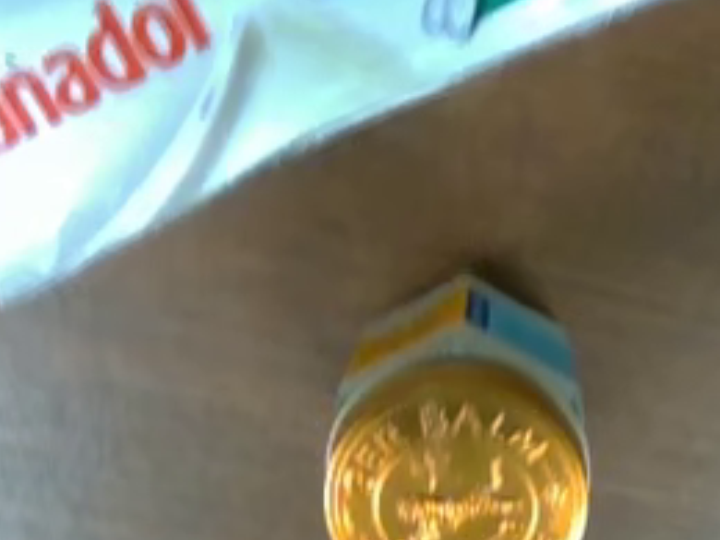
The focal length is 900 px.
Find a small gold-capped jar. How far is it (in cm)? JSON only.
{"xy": [458, 469], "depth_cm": 12.7}
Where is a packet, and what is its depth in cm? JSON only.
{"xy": [156, 26], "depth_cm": 12.3}
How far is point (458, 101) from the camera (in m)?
0.159
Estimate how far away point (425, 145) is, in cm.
16.2
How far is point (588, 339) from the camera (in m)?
0.175
